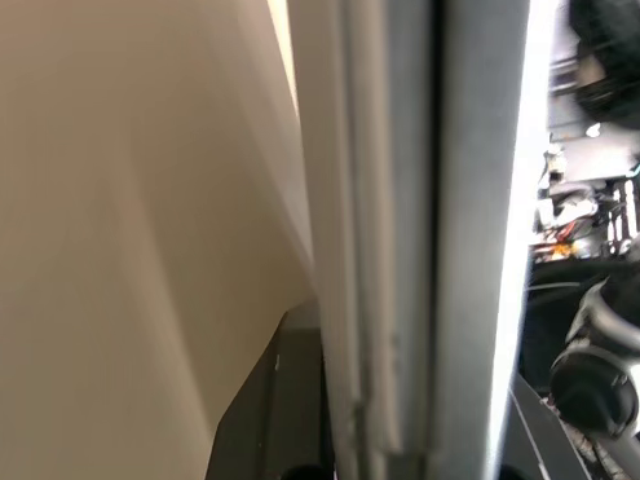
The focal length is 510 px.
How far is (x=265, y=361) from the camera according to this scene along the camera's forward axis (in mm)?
70

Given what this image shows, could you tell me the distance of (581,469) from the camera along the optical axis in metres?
0.062

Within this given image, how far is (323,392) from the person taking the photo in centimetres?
6.6

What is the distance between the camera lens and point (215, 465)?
0.060 m

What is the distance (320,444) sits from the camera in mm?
61

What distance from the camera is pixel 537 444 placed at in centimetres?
6.5

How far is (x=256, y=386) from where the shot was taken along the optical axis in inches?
2.67

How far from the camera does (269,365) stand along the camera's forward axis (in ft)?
0.229
